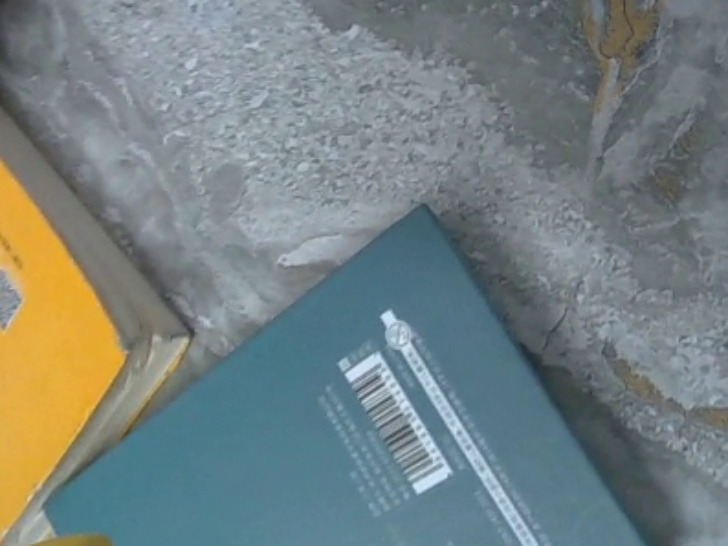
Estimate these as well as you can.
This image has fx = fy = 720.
(1) From the camera's viewpoint, is the spot at (343,13) closer in than the spot at (10,171)? True or false?
Solution: True.
(2) does the camera sit more than 40 cm from the barcode @ (397,422)
True or false?
Solution: False.
(3) So how far away from us is the spot at (272,515) in this picture? (Unit: cm) Leave out the unit.
Solution: 16.9
